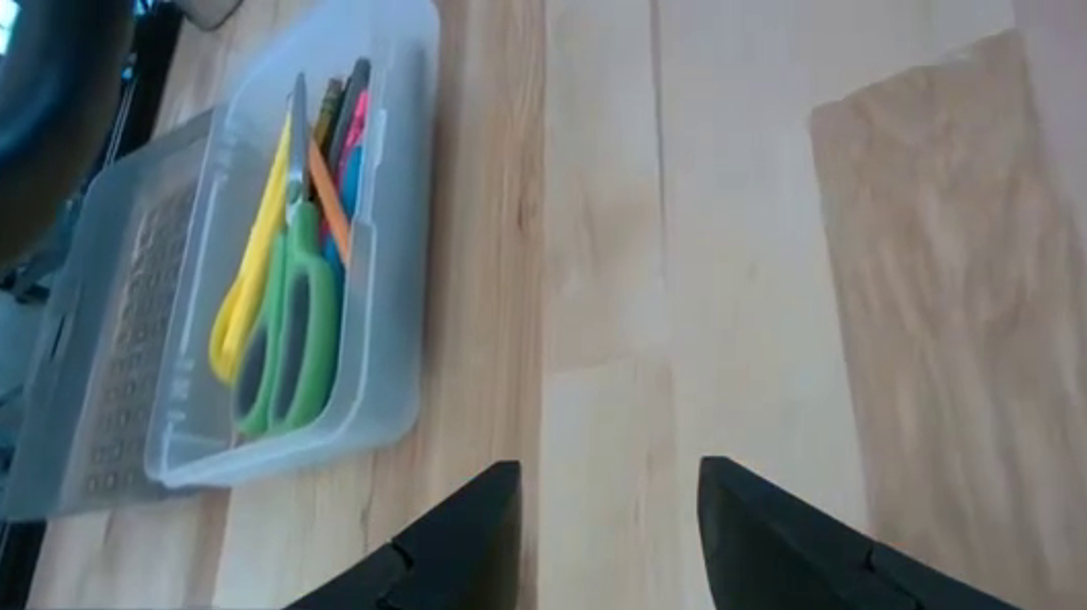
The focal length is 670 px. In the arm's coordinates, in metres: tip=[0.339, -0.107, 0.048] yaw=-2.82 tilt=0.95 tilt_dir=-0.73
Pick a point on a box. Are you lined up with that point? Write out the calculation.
Box: at (391, 309)
Spot straight below the gripper: (743, 545)
Offset right in the image ≈ -0.106 m
Offset up in the image ≈ 0.088 m
Image right, in the arm's axes = (cos(yaw), sin(yaw)) = (cos(-2.82), sin(-2.82)) = (-0.949, -0.316)
Image up, in the arm's axes = (-sin(yaw), cos(yaw)) = (0.316, -0.949)
Move = offset right × image right + offset up × image up = -0.106 × (-0.949, -0.316) + 0.088 × (0.316, -0.949) = (0.128, -0.050) m
New position = tip + move = (0.339, -0.107) + (0.128, -0.050) = (0.467, -0.157) m
Length of the move = √(0.128² + (-0.050)²) = 0.137 m
Lined up (within 0.02 m)? 0.137 ≥ 0.02, so no
